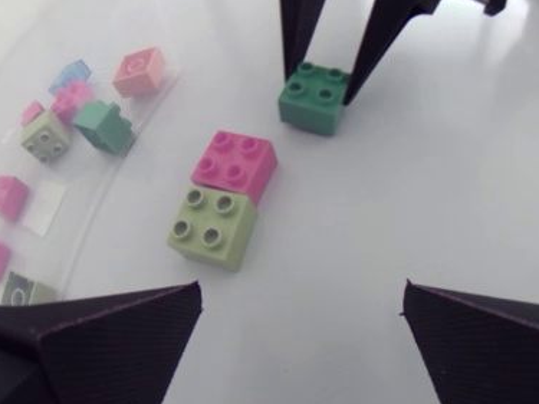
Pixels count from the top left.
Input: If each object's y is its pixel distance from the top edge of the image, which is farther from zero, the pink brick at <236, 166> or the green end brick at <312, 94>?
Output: the pink brick
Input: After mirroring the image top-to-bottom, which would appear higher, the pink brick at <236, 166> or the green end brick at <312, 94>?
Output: the pink brick
